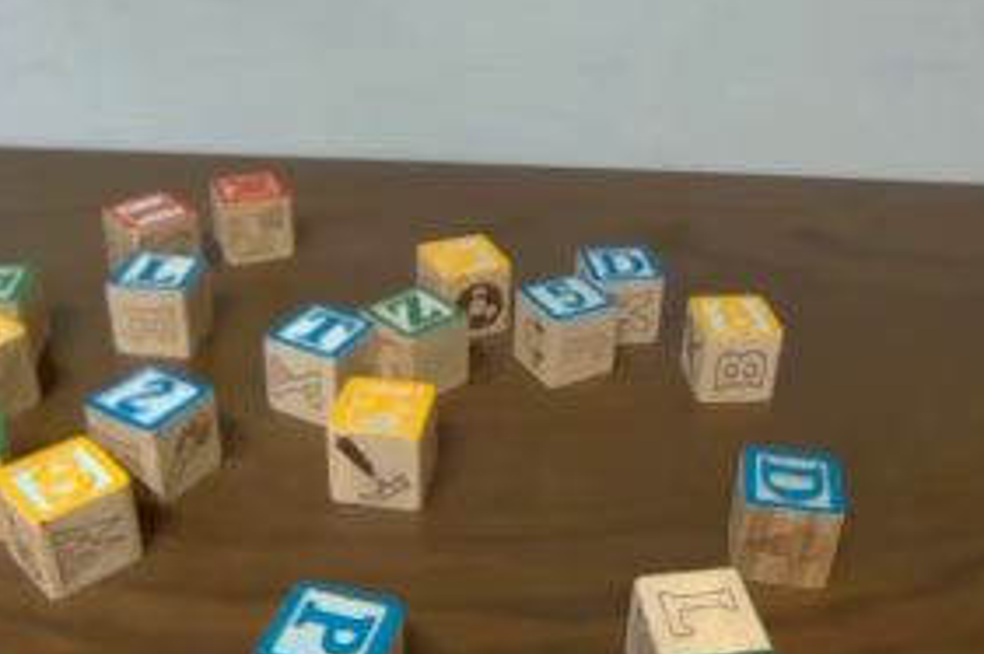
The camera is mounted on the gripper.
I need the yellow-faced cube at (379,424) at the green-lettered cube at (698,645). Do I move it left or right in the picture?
Right.
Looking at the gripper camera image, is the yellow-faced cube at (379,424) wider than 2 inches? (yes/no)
No.
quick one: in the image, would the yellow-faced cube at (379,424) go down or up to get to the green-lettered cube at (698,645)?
Down.
